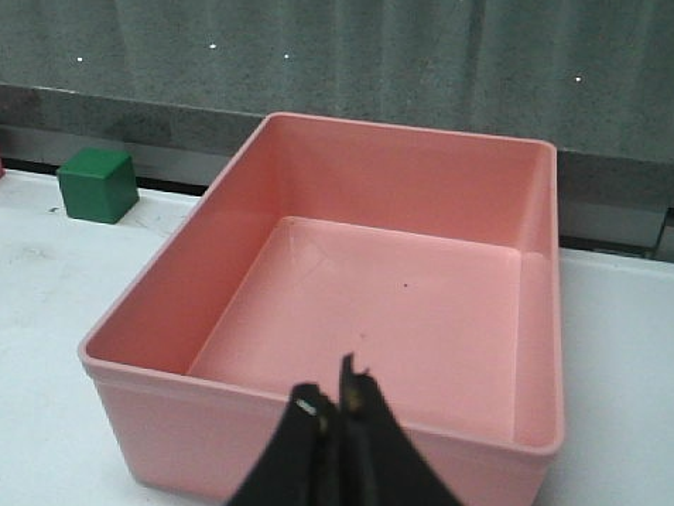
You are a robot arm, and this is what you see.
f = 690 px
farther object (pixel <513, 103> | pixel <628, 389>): pixel <513, 103>
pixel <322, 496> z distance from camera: 0.085 meters
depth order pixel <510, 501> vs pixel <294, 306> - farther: pixel <294, 306>
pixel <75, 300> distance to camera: 0.546 meters
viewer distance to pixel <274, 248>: 0.601 meters
